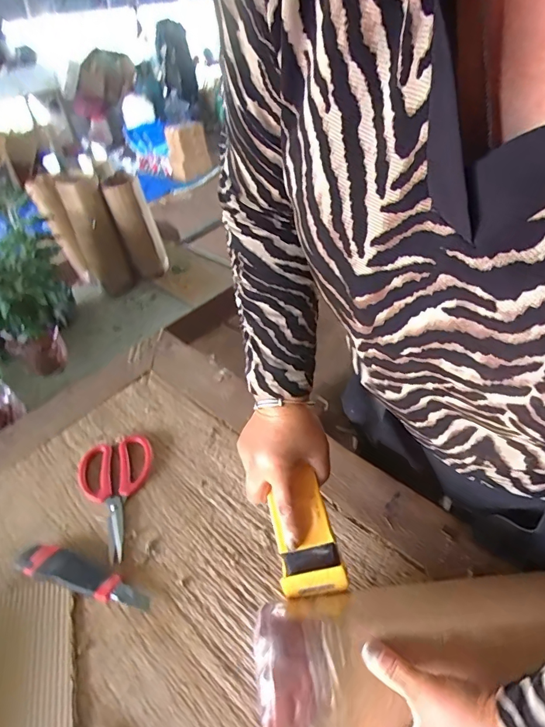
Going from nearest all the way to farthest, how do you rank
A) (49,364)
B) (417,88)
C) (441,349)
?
(417,88)
(441,349)
(49,364)

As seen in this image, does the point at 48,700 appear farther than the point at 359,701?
Yes

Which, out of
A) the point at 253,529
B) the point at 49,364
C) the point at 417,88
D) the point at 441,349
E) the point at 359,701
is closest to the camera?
the point at 417,88

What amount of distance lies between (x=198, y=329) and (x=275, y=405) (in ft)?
2.441

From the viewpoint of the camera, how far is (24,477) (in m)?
0.652

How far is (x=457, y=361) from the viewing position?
0.223 m

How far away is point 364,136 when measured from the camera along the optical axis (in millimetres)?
194

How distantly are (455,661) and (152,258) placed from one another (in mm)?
1312

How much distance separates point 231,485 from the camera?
24.37 inches

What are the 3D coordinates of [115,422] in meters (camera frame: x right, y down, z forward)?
(-0.264, 0.099, 0.721)

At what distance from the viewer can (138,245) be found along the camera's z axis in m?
1.323

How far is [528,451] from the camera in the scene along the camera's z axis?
0.947ft

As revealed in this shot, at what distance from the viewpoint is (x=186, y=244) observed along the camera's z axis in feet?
5.180

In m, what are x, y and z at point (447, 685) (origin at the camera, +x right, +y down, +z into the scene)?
(0.130, 0.238, 0.317)

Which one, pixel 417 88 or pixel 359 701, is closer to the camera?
pixel 417 88

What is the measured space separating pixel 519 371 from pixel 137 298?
1268 mm

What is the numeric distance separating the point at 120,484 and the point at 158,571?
0.474ft

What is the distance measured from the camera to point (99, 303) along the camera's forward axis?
1.324 m

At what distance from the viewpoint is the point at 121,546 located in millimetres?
559

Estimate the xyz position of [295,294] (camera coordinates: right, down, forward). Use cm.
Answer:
(2.2, -6.7, 41.8)

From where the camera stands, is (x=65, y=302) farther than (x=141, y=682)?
Yes

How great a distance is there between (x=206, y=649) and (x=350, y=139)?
0.510 metres

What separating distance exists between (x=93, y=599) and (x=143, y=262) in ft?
3.482
